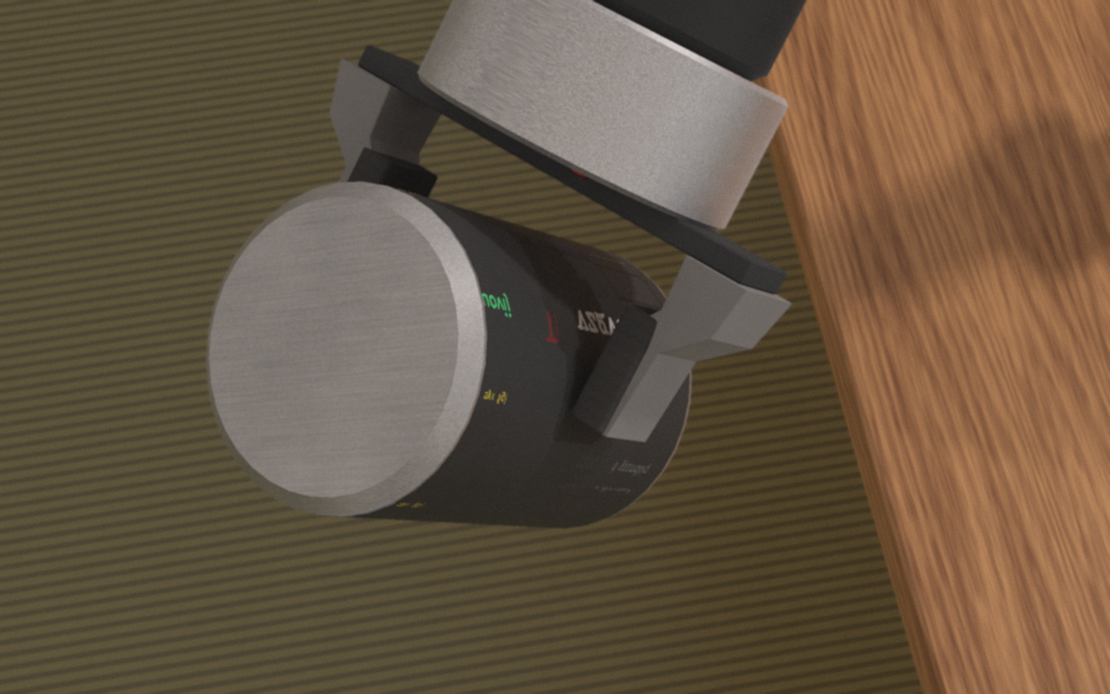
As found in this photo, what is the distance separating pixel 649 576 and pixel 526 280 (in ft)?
3.709

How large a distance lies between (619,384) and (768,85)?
20.28 inches

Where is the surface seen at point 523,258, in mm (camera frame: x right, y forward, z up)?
(-7, 487, 20)

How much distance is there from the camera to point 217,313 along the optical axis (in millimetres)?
487

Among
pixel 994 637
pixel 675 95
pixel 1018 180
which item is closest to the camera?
pixel 675 95

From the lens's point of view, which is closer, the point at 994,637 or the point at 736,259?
the point at 736,259

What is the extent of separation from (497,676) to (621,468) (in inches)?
41.36

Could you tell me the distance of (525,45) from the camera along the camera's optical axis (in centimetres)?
47.1

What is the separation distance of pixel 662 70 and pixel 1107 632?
0.460 m

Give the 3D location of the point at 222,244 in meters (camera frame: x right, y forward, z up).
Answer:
(-0.267, 1.733, 0.083)

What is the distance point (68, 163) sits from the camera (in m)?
1.771

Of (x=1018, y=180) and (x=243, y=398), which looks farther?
(x=1018, y=180)

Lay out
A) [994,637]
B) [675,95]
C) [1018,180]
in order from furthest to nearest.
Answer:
[1018,180], [994,637], [675,95]

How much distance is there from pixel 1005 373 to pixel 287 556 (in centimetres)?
80.9

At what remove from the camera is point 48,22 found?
6.043ft

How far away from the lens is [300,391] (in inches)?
18.65

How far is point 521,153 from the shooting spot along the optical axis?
50.5cm

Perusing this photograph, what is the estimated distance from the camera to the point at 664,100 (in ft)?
1.539

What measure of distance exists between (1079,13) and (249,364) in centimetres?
62.3

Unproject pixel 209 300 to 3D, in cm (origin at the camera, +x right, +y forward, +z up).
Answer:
(-27.3, 170.7, 3.7)

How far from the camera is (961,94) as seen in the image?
975mm

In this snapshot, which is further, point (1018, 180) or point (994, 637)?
point (1018, 180)

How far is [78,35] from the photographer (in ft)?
6.022
